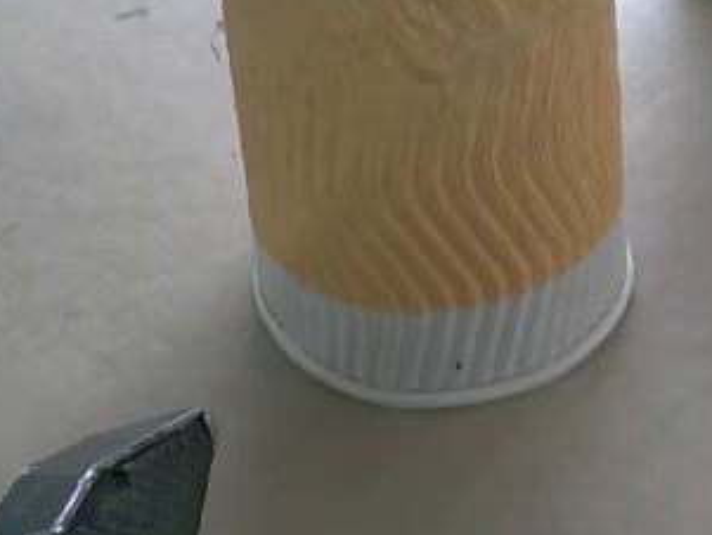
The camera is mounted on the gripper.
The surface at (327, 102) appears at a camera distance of 0.137m.
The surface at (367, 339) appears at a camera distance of 0.159m.
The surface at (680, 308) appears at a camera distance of 0.171m.
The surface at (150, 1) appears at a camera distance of 0.286m.
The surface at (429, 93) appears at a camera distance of 0.132m.
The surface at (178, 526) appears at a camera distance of 0.092m.
